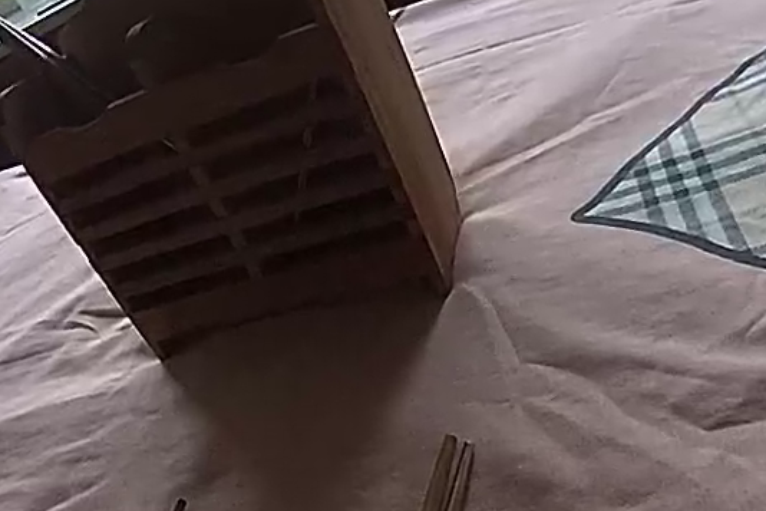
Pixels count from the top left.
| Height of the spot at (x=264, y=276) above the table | 0.026 m |
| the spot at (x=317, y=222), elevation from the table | 0.042 m |
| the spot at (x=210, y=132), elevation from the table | 0.091 m |
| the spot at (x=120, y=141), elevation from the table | 0.102 m |
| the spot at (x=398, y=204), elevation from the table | 0.039 m |
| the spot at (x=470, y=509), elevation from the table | 0.000 m |
